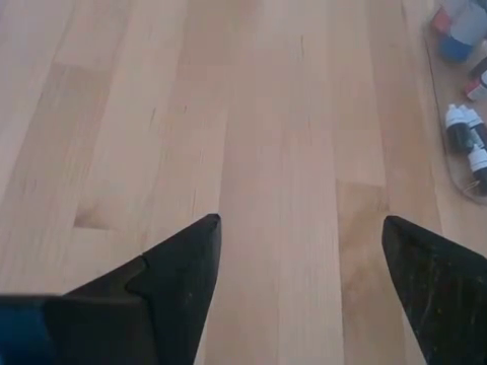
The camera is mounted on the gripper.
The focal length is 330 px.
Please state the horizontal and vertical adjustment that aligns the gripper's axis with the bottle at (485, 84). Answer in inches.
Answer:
7.8 inches to the right, then 1.3 inches up
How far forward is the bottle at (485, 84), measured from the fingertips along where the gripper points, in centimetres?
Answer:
23.5 centimetres
